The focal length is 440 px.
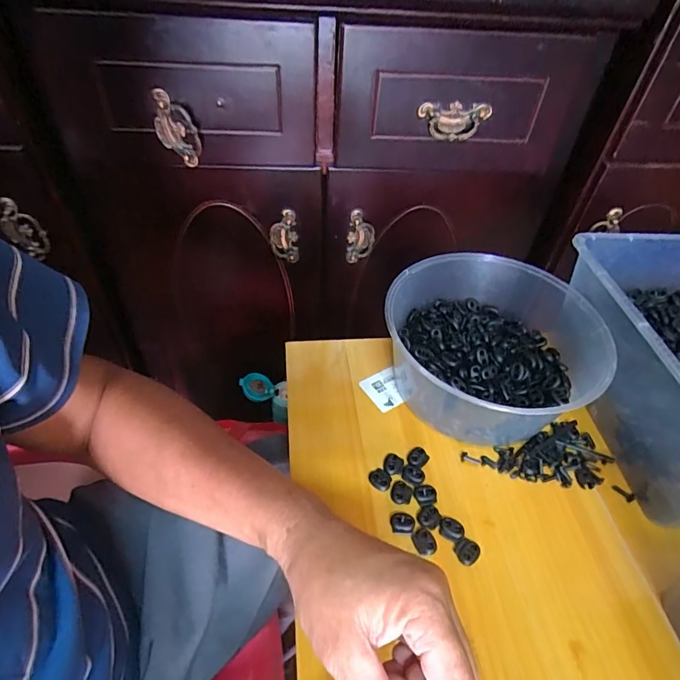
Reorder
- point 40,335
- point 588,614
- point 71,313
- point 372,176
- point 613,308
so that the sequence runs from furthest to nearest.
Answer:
point 372,176 > point 613,308 > point 588,614 > point 71,313 > point 40,335

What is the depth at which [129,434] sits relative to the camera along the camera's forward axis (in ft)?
1.08

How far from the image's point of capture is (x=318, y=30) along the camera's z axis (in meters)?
0.48

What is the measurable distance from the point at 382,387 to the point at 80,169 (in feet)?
1.52

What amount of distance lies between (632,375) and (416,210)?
0.35 metres

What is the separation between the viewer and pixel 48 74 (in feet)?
1.57

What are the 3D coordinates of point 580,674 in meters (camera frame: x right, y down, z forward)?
(0.182, 0.253, 0.334)

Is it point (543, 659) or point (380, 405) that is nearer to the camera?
point (543, 659)

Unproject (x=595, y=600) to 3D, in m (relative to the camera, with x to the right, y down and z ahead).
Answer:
(0.217, 0.222, 0.376)

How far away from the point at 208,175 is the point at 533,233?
0.50m

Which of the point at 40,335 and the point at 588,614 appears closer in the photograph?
the point at 40,335

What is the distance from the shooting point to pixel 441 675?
21.4cm

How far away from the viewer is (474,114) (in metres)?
0.54

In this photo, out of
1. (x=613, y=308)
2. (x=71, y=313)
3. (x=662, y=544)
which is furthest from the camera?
(x=613, y=308)

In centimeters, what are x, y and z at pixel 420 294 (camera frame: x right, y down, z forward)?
(9.9, -5.6, 53.9)

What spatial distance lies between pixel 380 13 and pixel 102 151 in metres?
0.36

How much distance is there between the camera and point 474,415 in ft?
1.46

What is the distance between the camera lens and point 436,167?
0.60 m

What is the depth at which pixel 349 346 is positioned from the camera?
0.55m

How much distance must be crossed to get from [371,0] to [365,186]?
21.5cm

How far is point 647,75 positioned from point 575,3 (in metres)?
0.12

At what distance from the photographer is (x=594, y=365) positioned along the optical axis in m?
0.45

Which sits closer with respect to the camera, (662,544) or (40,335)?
(40,335)
